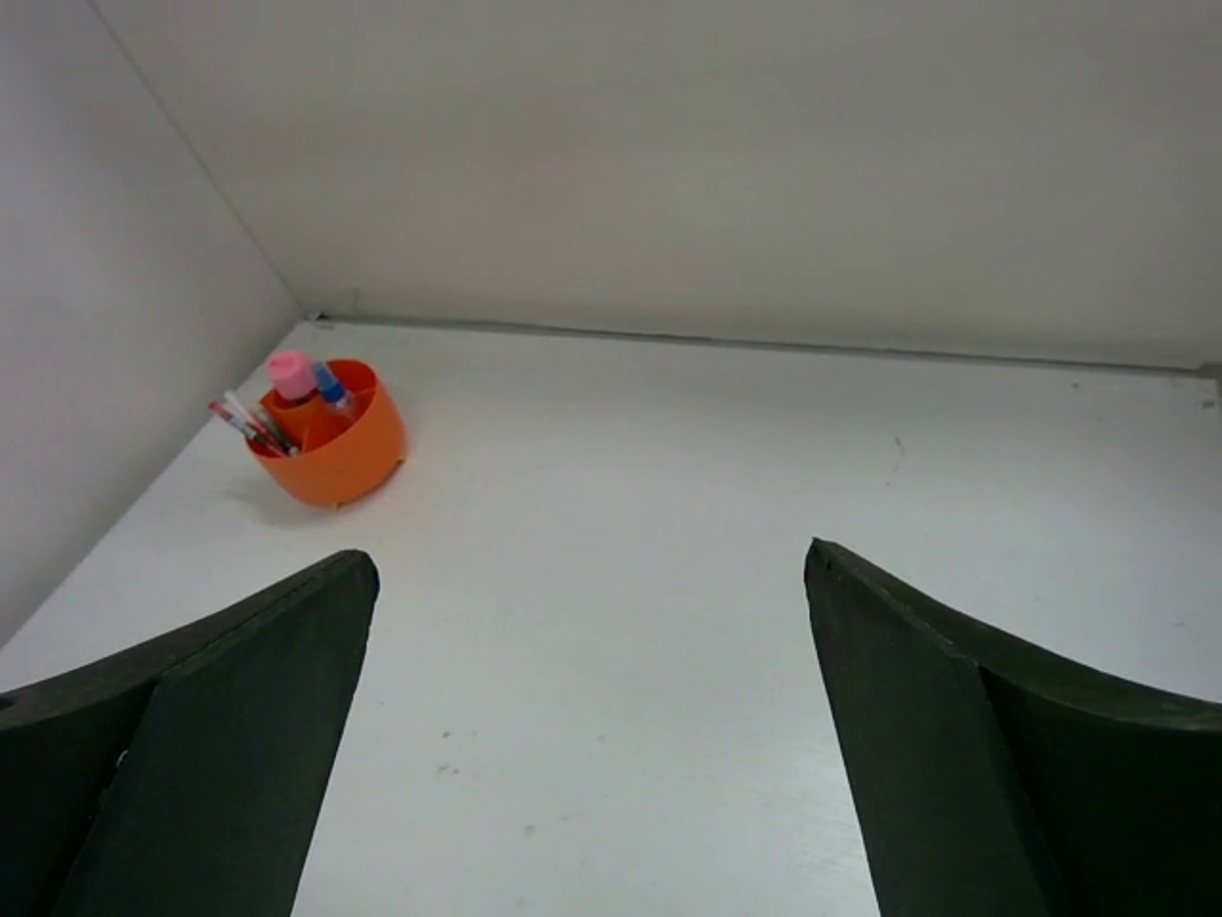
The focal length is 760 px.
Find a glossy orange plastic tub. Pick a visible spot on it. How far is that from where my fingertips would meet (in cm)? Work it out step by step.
Where the fingertips would meet: at (588, 561), depth ≈ 14.9 cm
Glossy orange plastic tub: at (340, 463), depth ≈ 75.3 cm
Ahead = object depth − fingertip depth = 75.3 − 14.9 = 60.4 cm
Right of the fingertips ≈ -26.9 cm
Down from the fingertips ≈ -2.0 cm
Distance = √(ahead² + right² + down²) = √(60.4² + (-26.9)² + (-2.0)²) = 66.1 cm
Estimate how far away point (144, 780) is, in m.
0.077
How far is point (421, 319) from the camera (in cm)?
104.1
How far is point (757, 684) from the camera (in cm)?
57.9
